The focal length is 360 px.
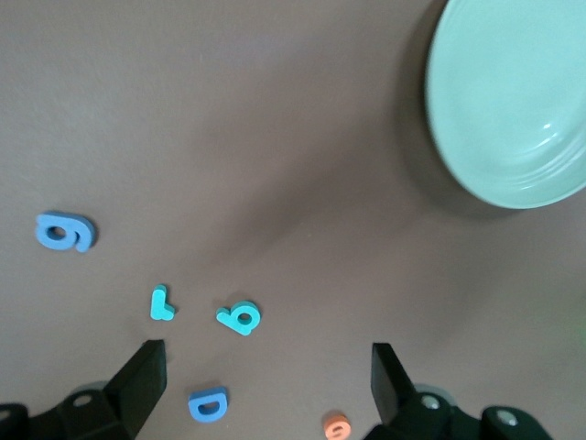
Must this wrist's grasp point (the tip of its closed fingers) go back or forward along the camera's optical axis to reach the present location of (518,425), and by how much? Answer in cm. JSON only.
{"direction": "back", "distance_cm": 7.2}

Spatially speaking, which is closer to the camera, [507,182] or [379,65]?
[379,65]

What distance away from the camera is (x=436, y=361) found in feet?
1.154

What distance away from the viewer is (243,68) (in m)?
0.234

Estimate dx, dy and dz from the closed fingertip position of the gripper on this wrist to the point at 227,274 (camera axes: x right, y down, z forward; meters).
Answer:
(-0.042, -0.018, 0.112)

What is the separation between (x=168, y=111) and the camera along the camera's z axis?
0.233 metres

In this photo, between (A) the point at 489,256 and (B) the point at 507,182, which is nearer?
(B) the point at 507,182

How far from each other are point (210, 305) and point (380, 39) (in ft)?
0.770

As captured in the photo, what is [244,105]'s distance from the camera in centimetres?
24.1

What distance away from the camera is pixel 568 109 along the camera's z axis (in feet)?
0.942

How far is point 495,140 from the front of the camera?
0.922ft

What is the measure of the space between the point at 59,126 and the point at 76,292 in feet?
0.386

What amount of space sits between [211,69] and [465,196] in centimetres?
22.5

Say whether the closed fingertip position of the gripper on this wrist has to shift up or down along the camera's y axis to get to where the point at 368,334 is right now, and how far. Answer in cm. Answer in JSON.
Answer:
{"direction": "down", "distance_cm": 4.3}

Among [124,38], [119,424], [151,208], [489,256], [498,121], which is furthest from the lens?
[489,256]

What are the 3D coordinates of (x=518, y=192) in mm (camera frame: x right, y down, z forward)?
(182, -24, 287)

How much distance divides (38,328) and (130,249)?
91 mm

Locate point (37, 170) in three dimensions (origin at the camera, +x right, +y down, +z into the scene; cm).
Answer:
(-16.7, -3.3, 22.7)

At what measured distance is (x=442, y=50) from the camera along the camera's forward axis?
0.802 ft

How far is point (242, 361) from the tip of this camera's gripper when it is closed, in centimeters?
15.7

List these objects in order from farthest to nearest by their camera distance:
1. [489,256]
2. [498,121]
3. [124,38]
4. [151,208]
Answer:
[489,256] > [498,121] > [151,208] > [124,38]

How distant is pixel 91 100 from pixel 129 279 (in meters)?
0.126

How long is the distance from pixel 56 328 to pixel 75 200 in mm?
101

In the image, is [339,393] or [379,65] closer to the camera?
[379,65]

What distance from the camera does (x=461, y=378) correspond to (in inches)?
14.45

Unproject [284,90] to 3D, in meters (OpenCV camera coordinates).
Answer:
(-0.007, -0.090, 0.244)

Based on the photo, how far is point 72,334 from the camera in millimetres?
264
